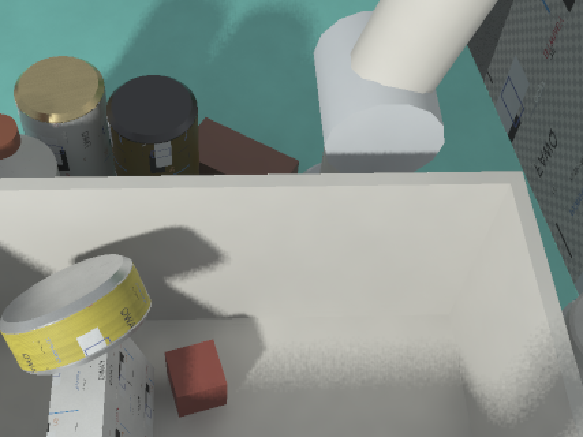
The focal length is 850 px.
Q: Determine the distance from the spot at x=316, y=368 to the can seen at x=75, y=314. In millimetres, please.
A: Around 229 mm.
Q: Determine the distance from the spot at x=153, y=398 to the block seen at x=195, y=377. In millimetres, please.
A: Around 40 mm.
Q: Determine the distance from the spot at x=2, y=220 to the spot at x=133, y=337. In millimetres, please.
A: Around 154 mm.
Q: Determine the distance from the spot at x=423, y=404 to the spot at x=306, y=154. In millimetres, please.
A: Around 243 mm.
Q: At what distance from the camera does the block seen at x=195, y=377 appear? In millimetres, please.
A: 580 mm.
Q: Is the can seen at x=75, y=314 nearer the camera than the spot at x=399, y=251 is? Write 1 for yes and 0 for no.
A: 1
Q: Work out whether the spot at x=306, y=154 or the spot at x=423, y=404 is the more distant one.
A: The spot at x=306, y=154 is the more distant one.
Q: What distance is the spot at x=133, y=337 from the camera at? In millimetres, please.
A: I'd estimate 631 mm.
